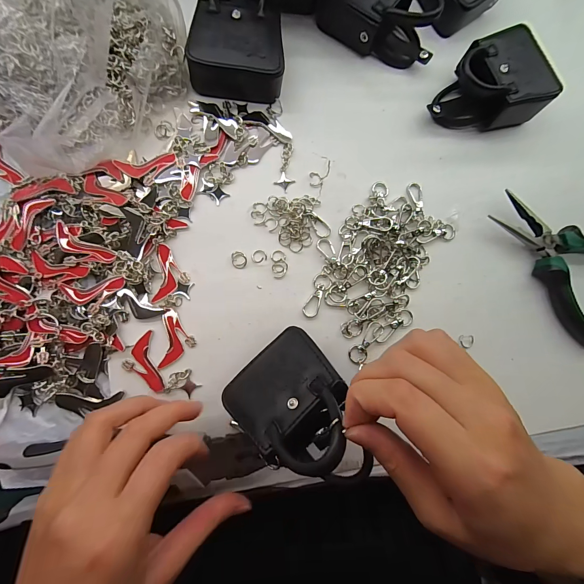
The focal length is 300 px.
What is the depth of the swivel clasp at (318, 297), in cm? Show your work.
Endpoints: (325, 273), (306, 317)
Physical span ≈ 4.1 cm
Span in pixels = sqrt((325 - 306)^2 + (317 - 273)^2) = 48 px
Distance from the camera = focal length * physical span / span in pixels = 300 * 4.1 / 48 = 25.6 cm
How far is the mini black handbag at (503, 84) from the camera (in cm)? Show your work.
Endpoints: (433, 120), (545, 55)
Physical span ≈ 12.0 cm
Span in pixels = sqrt((545 - 433)^2 + (120 - 55)^2) = 129 px
Distance from the camera = focal length * physical span / span in pixels = 300 * 12.0 / 129 = 27.9 cm
